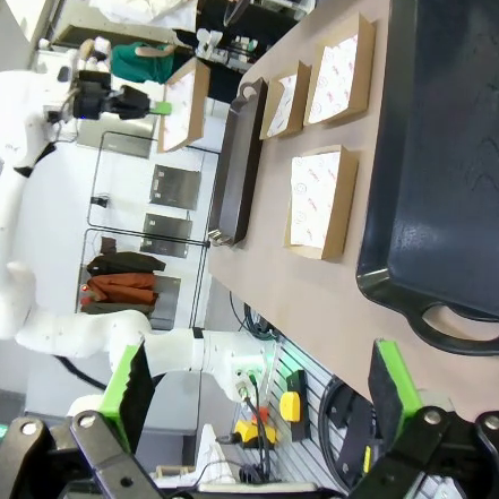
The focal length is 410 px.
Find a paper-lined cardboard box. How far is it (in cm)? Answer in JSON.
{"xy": [323, 179], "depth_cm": 54.6}
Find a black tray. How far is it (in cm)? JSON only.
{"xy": [489, 226], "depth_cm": 28.5}
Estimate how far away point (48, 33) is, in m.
3.71
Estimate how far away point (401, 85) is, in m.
0.40
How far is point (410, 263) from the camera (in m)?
0.37
